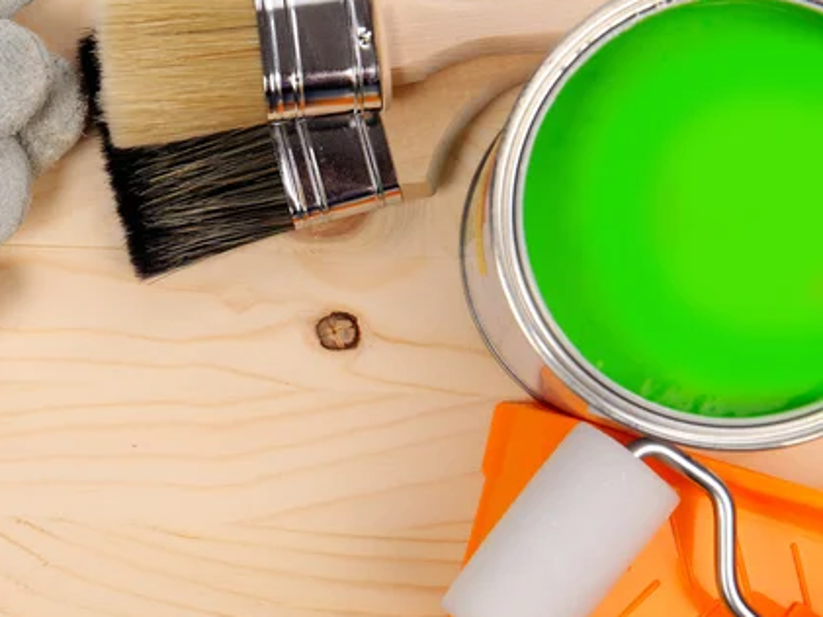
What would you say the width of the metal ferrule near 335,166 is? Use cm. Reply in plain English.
Somewhere near 3.3 cm.

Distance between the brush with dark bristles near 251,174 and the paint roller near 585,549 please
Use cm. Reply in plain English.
Somewhere around 14.5 cm.

